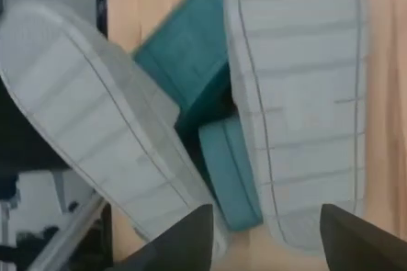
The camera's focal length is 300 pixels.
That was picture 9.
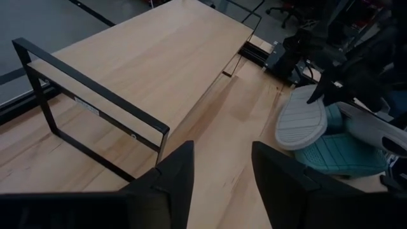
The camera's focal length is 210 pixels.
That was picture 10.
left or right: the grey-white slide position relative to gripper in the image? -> right
